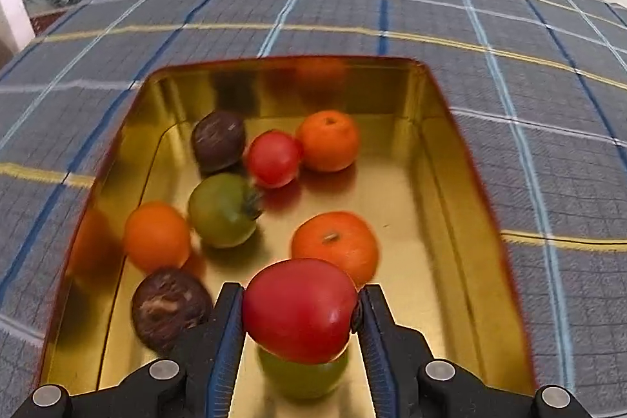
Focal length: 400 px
1. Which direction, left or right, must x grow across the image so that the dark wrinkled fruit at [169, 300] gets a smaller x than the red tomato at [298, 306]?
right
2. If this photo is mirrored horizontally, which side of the dark wrinkled fruit at [169, 300] will the red tomato at [298, 306] be on, left or right?
left
3. With view-space z negative in front of the camera, would the dark wrinkled fruit at [169, 300] or the red tomato at [298, 306] have a z of greater magnitude? Answer the red tomato at [298, 306] or the dark wrinkled fruit at [169, 300].
the dark wrinkled fruit
